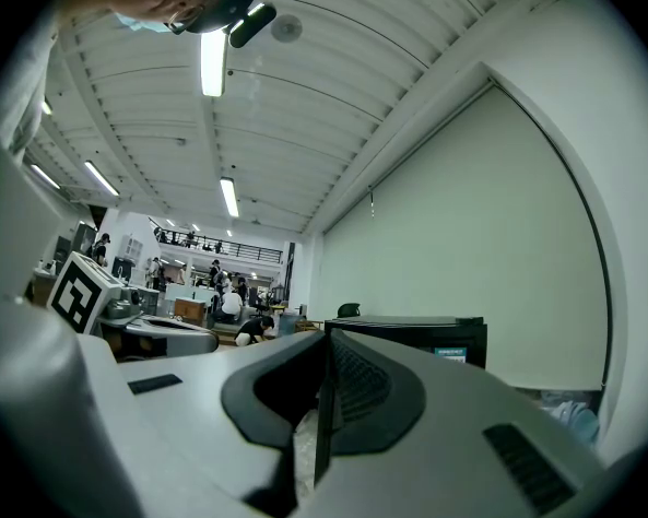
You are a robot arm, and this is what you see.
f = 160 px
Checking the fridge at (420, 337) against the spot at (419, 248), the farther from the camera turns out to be the spot at (419, 248).
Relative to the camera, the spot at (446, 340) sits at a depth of 0.28 m.
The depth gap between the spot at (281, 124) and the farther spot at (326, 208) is 1.34 m.
